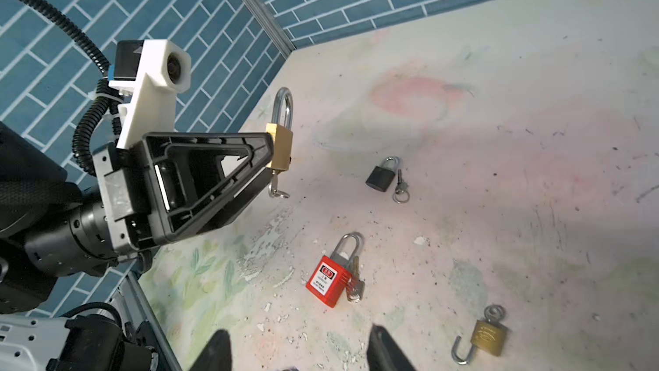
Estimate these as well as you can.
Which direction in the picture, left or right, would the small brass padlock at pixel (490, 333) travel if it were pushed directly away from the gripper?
right
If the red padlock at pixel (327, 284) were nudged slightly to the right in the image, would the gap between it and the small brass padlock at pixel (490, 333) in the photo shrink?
yes
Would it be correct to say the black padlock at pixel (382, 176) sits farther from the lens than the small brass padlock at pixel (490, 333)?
yes
